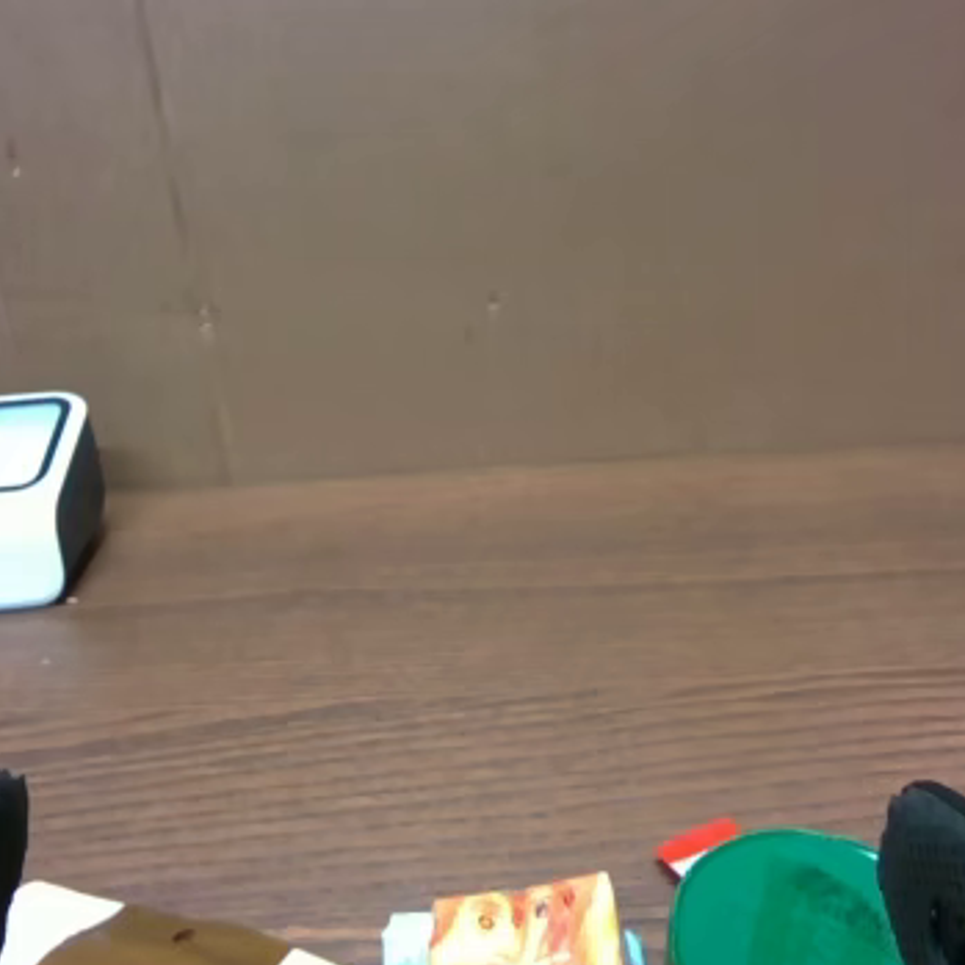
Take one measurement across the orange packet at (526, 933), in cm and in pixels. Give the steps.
Actual size: about 4.9 cm
Edges: (432, 933), (617, 933)
Apparent size = 617 - 432 = 185 px
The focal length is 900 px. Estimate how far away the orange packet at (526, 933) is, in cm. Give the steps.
Depth = focal length * actual size / apparent size = 900 * 4.9 / 185 = 23.8 cm
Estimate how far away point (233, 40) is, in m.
0.526
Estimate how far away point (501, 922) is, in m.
0.237
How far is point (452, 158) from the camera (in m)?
0.554
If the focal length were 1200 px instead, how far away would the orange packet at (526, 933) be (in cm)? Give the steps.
Depth = focal length * actual size / apparent size = 1200 * 4.9 / 185 = 31.8 cm
